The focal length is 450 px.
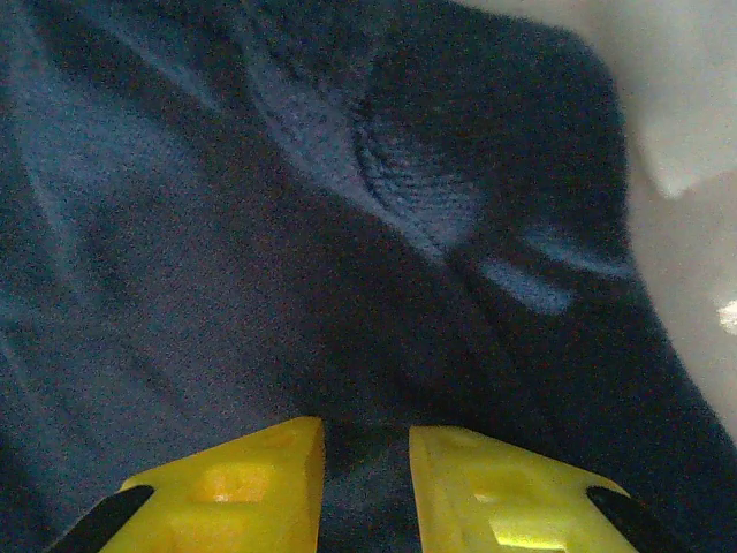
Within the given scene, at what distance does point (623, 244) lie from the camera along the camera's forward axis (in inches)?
2.70

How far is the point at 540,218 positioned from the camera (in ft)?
0.24

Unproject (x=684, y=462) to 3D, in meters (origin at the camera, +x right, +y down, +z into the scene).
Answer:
(0.057, 0.033, 0.080)

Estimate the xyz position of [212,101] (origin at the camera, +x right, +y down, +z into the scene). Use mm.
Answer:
(-29, -33, 86)

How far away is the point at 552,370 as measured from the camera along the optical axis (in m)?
0.08

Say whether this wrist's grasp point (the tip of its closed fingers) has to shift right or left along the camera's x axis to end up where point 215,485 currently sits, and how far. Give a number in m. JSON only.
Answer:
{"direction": "left", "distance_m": 0.025}

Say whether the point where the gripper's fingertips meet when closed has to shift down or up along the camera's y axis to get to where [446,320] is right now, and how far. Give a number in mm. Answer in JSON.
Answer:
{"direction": "up", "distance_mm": 25}

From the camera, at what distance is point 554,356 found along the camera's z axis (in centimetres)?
8.1

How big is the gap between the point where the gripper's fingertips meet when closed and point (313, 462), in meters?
0.02

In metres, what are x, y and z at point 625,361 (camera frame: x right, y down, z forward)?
(0.044, 0.014, 0.076)

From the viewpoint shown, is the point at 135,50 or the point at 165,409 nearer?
the point at 135,50

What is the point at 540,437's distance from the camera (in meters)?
0.09

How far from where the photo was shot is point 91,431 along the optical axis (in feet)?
0.41

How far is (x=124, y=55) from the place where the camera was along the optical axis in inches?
3.40

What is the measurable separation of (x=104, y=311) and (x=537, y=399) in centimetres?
10.0

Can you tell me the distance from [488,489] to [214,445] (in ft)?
0.23

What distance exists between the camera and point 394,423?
9.4 cm

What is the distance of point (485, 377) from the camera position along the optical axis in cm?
8.5

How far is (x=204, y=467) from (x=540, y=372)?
0.06m

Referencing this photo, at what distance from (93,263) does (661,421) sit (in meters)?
0.12

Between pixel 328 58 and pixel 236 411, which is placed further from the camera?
pixel 236 411

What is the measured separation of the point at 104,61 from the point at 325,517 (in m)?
0.11

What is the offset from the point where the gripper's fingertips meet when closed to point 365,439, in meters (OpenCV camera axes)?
(-0.002, 0.002, 0.004)

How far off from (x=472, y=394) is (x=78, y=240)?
0.09 meters

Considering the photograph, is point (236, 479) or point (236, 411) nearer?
point (236, 479)
